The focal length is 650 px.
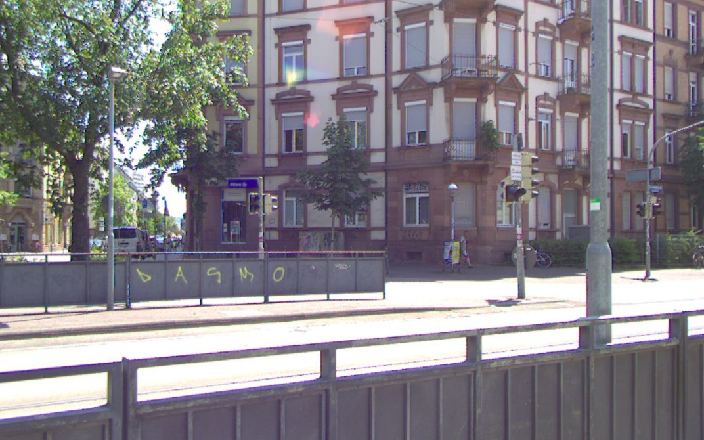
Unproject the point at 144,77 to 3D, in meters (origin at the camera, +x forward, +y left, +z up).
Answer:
(18.00, 5.95, 3.94)

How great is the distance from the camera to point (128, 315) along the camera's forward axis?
9731 millimetres

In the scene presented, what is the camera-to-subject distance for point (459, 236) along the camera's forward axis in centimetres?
3002

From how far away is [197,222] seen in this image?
30358 mm

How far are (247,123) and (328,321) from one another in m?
24.9

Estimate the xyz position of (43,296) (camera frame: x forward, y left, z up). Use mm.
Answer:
(10498, 5256, -1251)

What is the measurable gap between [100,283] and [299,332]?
4.06 metres

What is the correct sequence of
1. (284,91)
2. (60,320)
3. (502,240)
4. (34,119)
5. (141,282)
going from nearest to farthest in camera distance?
1. (60,320)
2. (141,282)
3. (34,119)
4. (502,240)
5. (284,91)

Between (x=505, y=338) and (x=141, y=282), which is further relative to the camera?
(x=141, y=282)

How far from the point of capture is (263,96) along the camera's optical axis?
34.1 metres

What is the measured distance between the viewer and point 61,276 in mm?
10667

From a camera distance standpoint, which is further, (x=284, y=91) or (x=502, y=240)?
(x=284, y=91)

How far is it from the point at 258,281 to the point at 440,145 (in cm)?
1892

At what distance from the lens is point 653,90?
39.7 meters

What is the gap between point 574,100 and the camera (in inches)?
1397

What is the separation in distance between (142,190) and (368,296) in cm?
2517

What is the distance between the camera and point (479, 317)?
11.6 m

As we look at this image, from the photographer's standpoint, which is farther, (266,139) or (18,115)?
(266,139)

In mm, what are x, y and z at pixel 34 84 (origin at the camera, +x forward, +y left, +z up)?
(18343, 9450, 3886)

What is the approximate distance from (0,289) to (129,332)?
110 inches

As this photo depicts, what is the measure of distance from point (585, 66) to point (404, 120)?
28895 millimetres

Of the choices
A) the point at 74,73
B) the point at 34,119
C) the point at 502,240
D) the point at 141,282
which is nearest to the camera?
the point at 141,282

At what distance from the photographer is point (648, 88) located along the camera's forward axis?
39.3m
